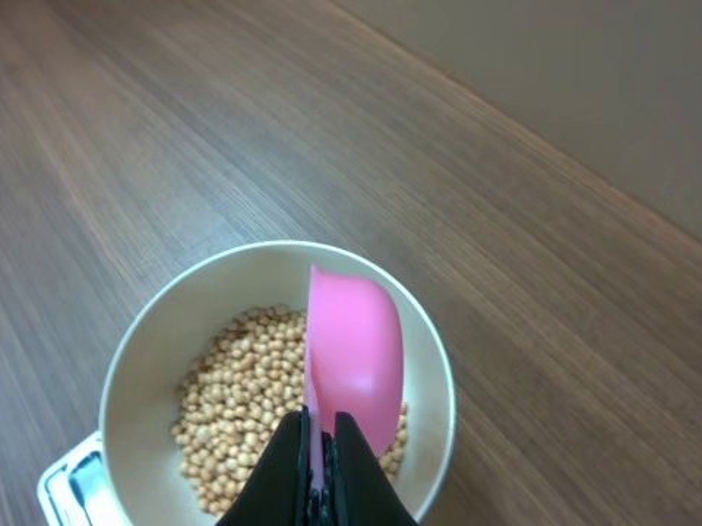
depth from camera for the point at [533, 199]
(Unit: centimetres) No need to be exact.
Roughly 41 centimetres.

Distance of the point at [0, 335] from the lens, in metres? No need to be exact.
The point at [0, 335] sits about 0.35 metres away.

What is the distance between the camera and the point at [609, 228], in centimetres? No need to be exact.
I'd estimate 40 centimetres.

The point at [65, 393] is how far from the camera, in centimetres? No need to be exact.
Roughly 33 centimetres.

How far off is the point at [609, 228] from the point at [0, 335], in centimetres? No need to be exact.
About 49 centimetres, straight-line.

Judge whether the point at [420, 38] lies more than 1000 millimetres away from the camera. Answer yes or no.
No

